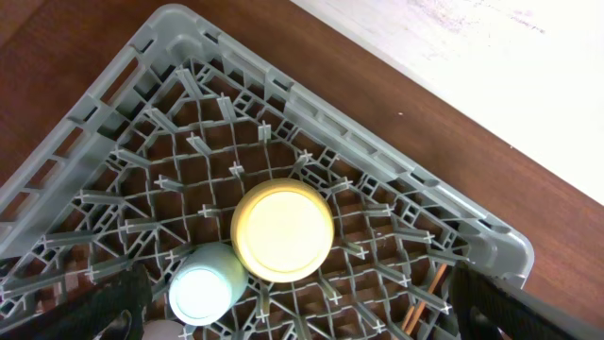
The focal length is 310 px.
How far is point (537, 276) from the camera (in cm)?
43.8
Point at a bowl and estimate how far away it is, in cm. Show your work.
Pixel: (281, 229)
Edge pixels: (245, 267), (319, 194)
Apparent span = √((319 - 245)² + (267 - 194)²) = 104 px
True span ≈ 10.6 cm
Depth = focal length × true span / apparent span = 310 × 10.6 / 104 = 31.6 cm
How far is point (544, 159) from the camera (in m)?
0.45
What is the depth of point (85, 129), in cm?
33.3
